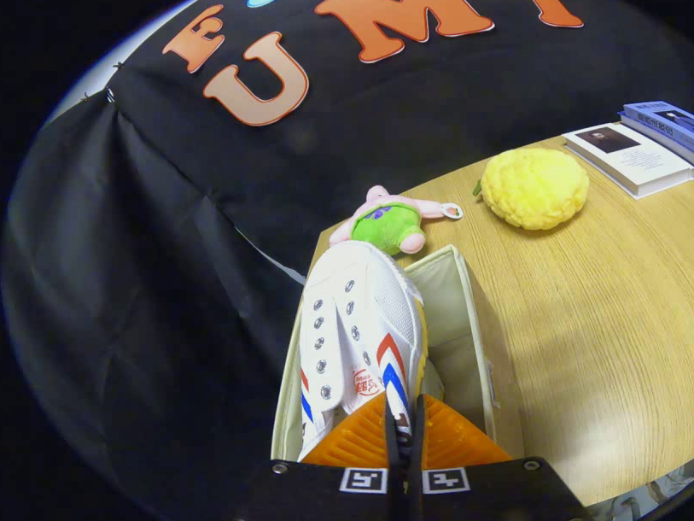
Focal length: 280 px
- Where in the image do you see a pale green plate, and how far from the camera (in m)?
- Not visible
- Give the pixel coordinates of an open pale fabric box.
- column 463, row 337
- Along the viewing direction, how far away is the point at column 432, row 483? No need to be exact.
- 0.05 m
